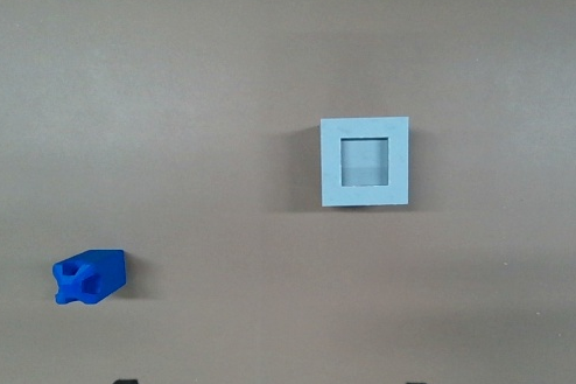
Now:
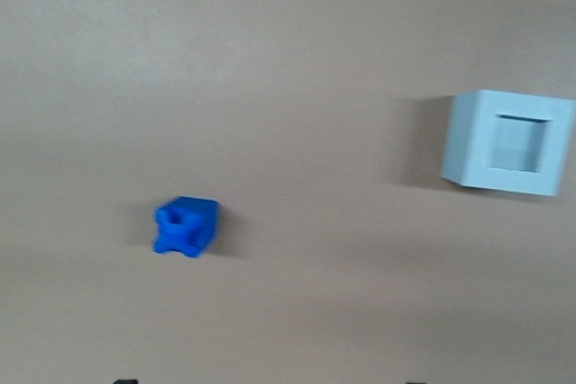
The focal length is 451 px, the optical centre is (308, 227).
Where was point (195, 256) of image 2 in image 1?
[96, 302]
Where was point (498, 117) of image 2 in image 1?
[342, 140]
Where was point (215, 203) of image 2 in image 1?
[121, 252]
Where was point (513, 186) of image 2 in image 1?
[368, 200]
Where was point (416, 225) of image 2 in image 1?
[307, 247]
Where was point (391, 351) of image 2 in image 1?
[306, 369]
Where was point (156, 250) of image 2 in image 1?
[59, 302]
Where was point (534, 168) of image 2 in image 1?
[387, 181]
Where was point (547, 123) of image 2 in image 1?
[388, 139]
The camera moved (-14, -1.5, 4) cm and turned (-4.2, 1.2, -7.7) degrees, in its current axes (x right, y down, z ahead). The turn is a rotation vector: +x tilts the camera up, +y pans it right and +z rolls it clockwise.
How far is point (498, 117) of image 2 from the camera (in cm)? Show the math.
In image 1: (342, 140)
Lens distortion: small
Corrected for the turn = (342, 140) rotated by (4.2, -1.2, 7.7) degrees = (347, 110)
Parallax in x = 347 − 498 = -151 px
Pixels from centre = 347 − 308 = 39 px
Depth = (focal length × move right − pixels from centre × move ahead) ÷ parallax = (451 × (-14) − 39 × 4) ÷ (-151) = (-6314 − 156) ÷ (-151) = -6470 ÷ (-151) = 42.8 cm
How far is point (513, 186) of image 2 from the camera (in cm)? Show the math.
In image 1: (368, 200)
Lens distortion: small
Corrected for the turn = (368, 200) rotated by (4.2, -1.2, 7.7) degrees = (364, 175)
Parallax in x = 364 − 513 = -149 px
Pixels from centre = 364 − 308 = 56 px
Depth = (focal length × move right − pixels from centre × move ahead) ÷ parallax = (451 × (-14) − 56 × 4) ÷ (-149) = (-6314 − 224) ÷ (-149) = -6538 ÷ (-149) = 43.9 cm
